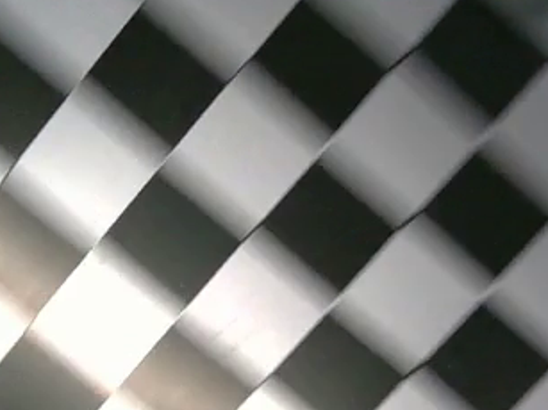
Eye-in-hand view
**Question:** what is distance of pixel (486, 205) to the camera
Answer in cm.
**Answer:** ~19.6 centimeters

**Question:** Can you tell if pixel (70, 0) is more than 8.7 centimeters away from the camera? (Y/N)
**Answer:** Y

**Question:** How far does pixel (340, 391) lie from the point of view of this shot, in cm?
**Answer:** ~20.6 centimeters

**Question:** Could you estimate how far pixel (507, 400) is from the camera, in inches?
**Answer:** ~8.0 inches

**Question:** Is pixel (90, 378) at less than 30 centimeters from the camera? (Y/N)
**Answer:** Y

